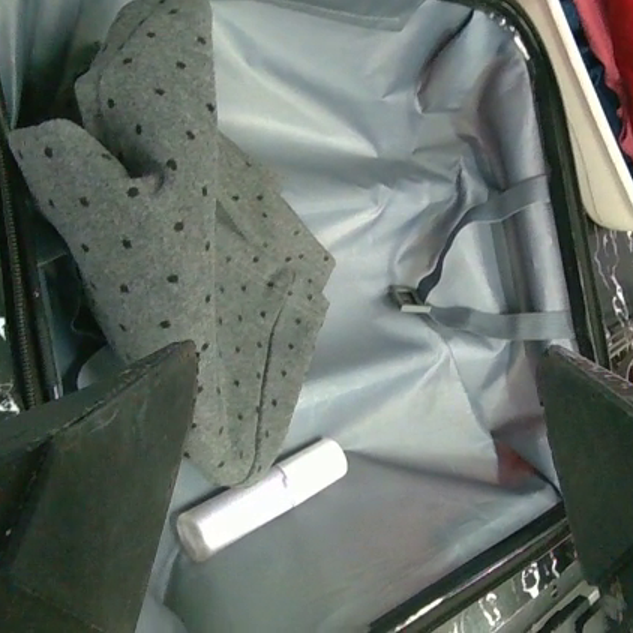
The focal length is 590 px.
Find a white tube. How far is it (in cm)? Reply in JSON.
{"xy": [239, 512], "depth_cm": 38.5}
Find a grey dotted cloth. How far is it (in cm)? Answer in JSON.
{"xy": [185, 239], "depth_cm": 23.9}
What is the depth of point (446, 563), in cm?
38.5
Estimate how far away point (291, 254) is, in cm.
40.6
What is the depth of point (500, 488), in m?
0.464
